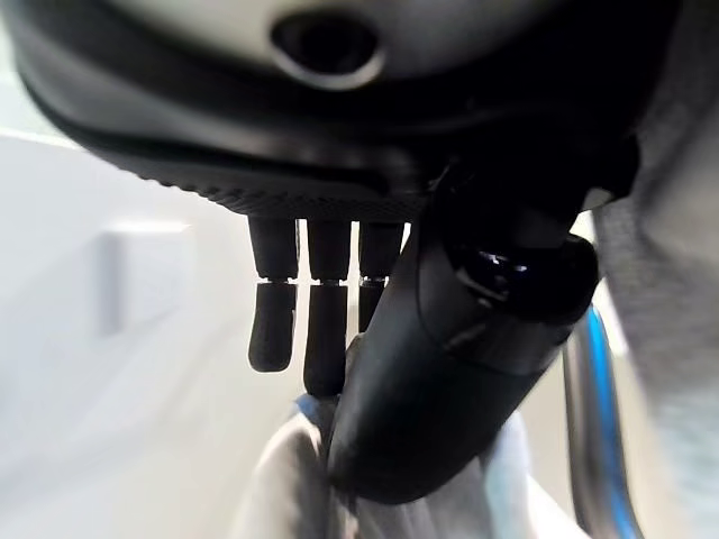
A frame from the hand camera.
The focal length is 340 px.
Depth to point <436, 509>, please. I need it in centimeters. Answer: 9.6 centimeters
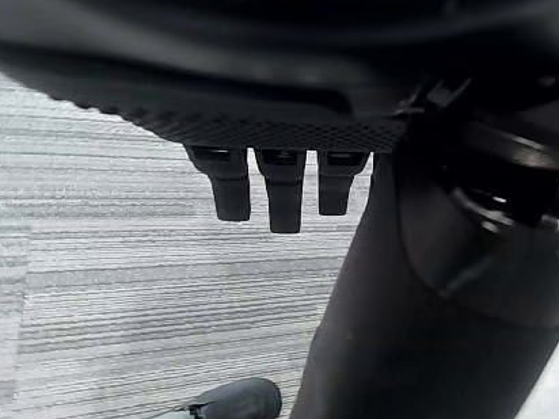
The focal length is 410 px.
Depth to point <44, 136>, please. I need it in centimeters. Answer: 68.3 centimeters
